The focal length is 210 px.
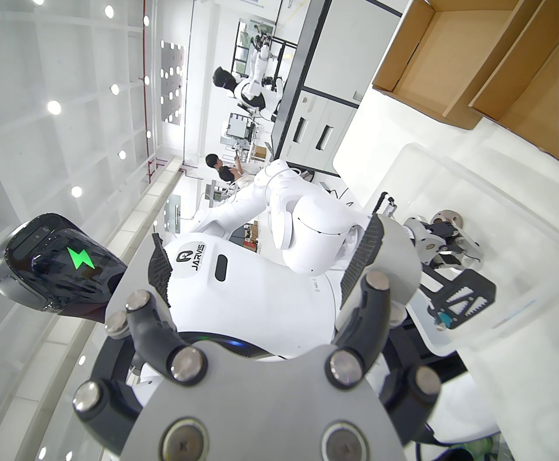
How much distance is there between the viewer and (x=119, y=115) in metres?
4.141

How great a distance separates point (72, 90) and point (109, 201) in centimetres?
214.4

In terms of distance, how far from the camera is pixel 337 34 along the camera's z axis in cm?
77.4

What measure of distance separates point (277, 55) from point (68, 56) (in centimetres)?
301.6

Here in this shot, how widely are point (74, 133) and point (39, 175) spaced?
873 mm

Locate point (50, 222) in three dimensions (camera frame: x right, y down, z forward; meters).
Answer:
(-0.431, 0.003, 0.400)

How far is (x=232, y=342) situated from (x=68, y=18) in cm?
456.2

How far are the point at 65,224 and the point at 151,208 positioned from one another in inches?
211.62

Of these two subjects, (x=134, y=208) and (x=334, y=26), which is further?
(x=134, y=208)

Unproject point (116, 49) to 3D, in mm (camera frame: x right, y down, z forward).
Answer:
(-2724, -3104, 3570)

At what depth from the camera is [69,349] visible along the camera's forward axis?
10.494 ft

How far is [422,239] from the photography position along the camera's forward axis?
265 mm

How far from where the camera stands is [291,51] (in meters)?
2.848

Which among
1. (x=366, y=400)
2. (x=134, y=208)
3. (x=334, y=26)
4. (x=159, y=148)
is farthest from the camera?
(x=159, y=148)

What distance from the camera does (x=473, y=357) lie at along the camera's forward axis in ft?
0.917

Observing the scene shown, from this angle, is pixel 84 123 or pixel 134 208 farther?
pixel 134 208

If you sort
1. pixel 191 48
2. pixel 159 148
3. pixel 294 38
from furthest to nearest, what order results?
pixel 159 148, pixel 191 48, pixel 294 38

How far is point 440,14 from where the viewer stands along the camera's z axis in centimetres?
43.3

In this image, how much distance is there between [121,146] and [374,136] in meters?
5.251

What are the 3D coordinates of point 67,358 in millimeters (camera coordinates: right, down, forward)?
(-3242, 2236, 3177)

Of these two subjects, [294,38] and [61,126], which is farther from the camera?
[294,38]

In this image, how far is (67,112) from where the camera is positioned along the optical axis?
9.995ft

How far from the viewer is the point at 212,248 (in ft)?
1.477
